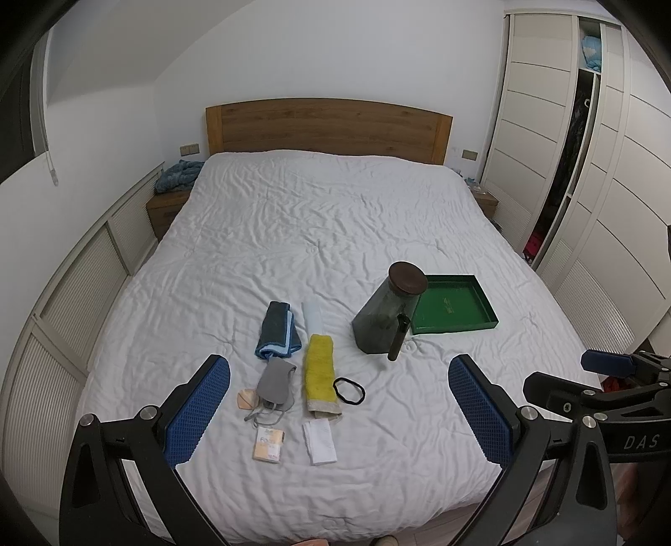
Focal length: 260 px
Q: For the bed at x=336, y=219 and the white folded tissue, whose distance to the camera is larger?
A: It would be the bed.
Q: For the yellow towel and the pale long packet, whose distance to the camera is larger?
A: It would be the pale long packet.
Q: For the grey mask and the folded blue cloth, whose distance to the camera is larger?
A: It would be the folded blue cloth.
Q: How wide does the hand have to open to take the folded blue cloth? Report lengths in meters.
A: Probably around 0.095 m.
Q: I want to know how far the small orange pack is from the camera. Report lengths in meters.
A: Roughly 0.408 m.
